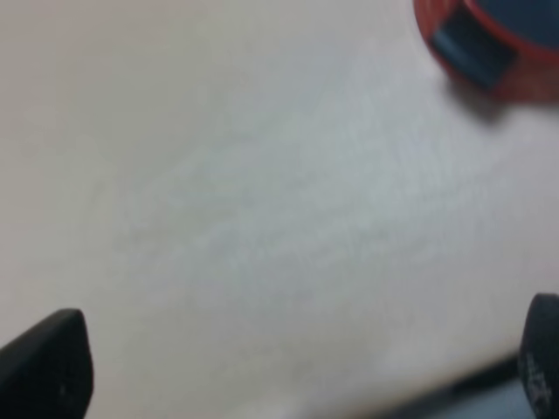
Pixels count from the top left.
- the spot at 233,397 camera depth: 307 millimetres
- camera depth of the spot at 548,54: 291 millimetres
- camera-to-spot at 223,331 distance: 314 millimetres
